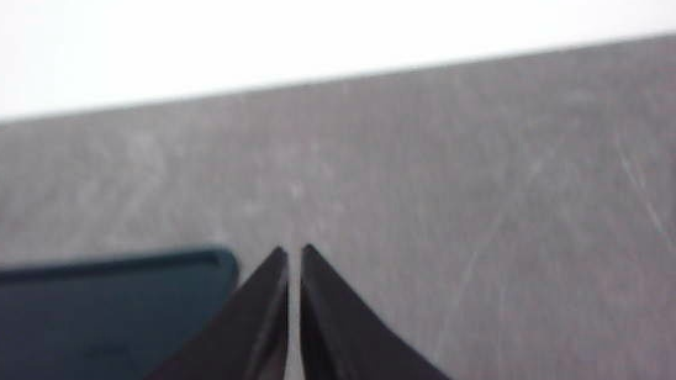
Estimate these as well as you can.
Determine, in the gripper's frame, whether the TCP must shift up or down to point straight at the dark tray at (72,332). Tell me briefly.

Move down.

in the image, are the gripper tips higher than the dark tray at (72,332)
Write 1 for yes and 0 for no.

1.

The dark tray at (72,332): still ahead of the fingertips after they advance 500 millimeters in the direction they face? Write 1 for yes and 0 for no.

0

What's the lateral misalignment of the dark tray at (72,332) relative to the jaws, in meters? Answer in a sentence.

Laterally, the dark tray at (72,332) lies away from the gripper tips by 0.150 meters to the left.

